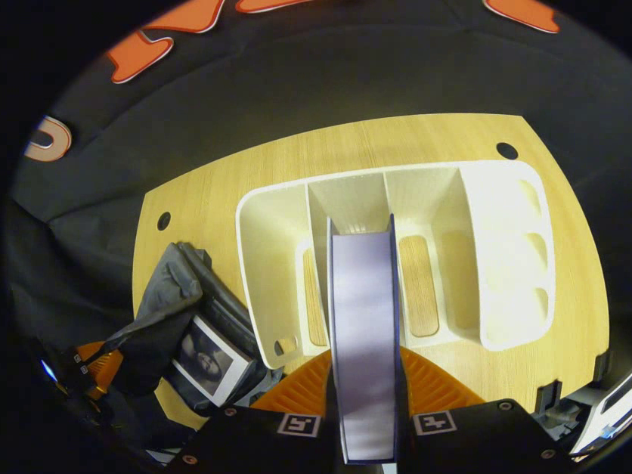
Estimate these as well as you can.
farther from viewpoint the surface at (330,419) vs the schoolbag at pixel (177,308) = the schoolbag at pixel (177,308)
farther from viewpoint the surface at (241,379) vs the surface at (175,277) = the surface at (175,277)
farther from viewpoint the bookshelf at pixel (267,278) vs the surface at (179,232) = the surface at (179,232)
